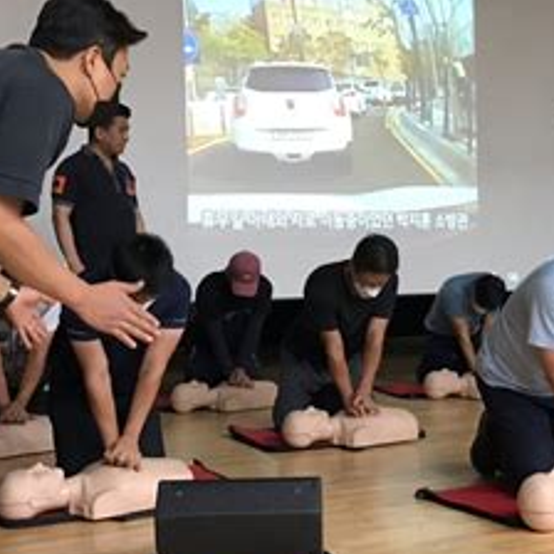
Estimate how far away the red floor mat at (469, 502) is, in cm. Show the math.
Opposite edges: (415, 491), (523, 525)
True size ≈ 30.8 cm
Size in pixels = √((523 − 415)² + (525 − 491)²) = 113 px
Focal length ≈ 990 px
Distance from the camera = focal length × true size / size in pixels = 990 × 30.8 / 113 = 269.8 cm
